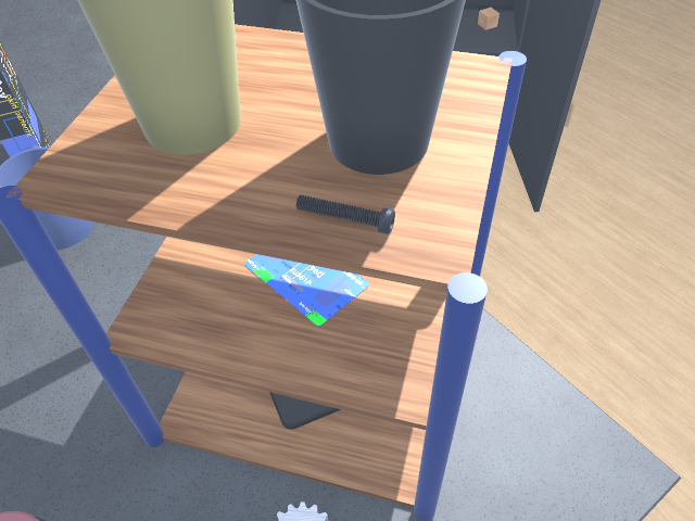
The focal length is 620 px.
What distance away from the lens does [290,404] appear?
1.836 ft

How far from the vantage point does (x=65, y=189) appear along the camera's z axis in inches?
13.05

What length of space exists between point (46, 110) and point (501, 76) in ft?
2.392

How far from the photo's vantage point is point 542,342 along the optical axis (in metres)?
1.542

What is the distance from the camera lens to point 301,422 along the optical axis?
21.62 inches

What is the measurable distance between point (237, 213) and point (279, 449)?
0.294 meters

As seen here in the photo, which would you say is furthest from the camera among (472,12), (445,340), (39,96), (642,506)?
(472,12)

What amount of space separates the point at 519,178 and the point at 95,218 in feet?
5.753

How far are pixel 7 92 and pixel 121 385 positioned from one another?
1.345 feet

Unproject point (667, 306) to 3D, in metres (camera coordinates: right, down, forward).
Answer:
(0.825, 0.119, 1.600)

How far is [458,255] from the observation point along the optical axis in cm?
29.4

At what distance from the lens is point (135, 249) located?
0.706m

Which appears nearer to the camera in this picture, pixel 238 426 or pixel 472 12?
pixel 238 426

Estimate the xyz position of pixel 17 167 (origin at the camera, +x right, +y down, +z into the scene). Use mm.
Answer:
(-368, -104, 694)

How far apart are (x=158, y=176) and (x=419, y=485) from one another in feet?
0.950

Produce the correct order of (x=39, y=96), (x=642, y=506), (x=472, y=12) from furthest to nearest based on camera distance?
(x=472, y=12)
(x=39, y=96)
(x=642, y=506)

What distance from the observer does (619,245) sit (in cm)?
173.8

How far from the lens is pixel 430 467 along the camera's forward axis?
1.378 ft

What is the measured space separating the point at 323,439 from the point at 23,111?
0.515 meters

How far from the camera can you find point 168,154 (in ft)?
1.140

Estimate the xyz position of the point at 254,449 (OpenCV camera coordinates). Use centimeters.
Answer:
(-8.1, 16.5, 54.2)

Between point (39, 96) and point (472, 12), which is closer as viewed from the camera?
point (39, 96)
